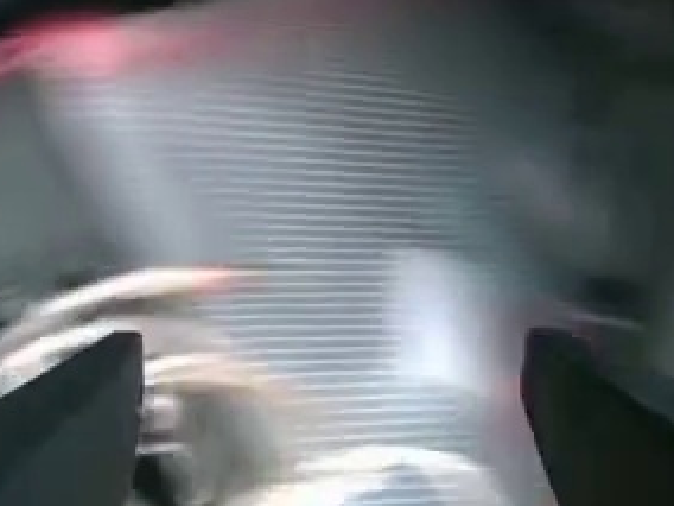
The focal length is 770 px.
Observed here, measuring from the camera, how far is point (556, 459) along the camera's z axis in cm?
9.9

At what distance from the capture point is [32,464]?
6.5cm

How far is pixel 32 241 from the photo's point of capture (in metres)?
0.282

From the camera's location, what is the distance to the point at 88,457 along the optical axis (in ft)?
0.261

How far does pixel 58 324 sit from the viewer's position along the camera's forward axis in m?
0.268

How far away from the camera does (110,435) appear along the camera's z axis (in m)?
0.087

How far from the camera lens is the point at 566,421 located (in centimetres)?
9.6
